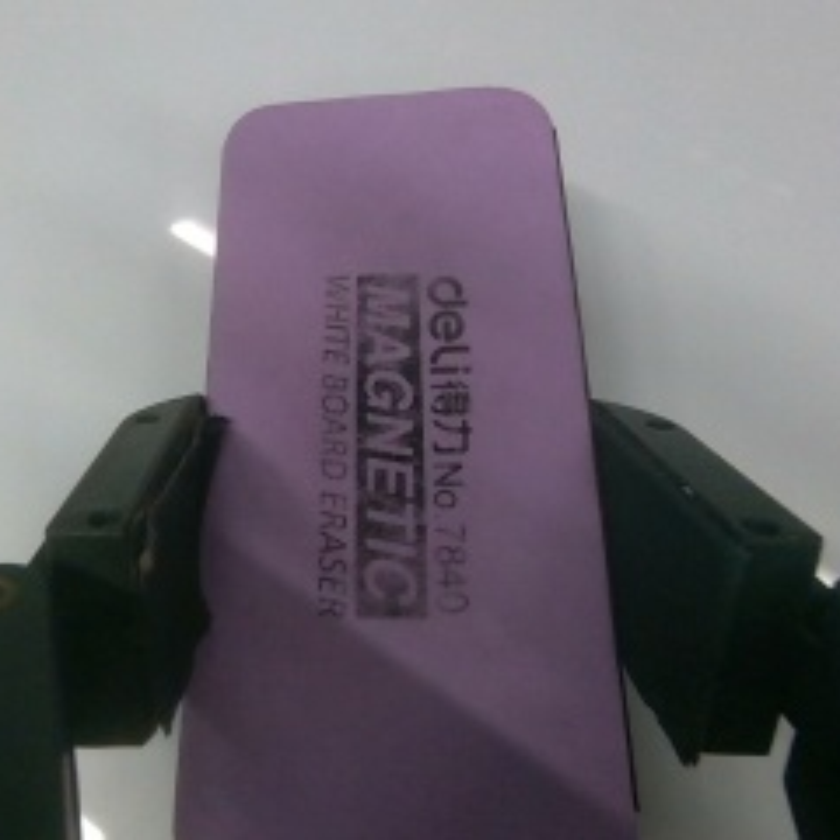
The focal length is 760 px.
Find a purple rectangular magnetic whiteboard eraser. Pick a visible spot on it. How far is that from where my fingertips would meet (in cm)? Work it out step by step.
Where the fingertips would meet: pixel (377, 463), depth ≈ 11.2 cm
Purple rectangular magnetic whiteboard eraser: pixel (404, 701), depth ≈ 7.7 cm
Ahead = object depth − fingertip depth = 7.7 − 11.2 = -3.5 cm
Right of the fingertips ≈ 0.0 cm
Down from the fingertips ≈ 2.2 cm
Total distance = √(ahead² + right² + down²) = √((-3.5)² + 0.0² + 2.2²) = 4.1 cm
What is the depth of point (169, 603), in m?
0.07
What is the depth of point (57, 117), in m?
0.16
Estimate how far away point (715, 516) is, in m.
0.07
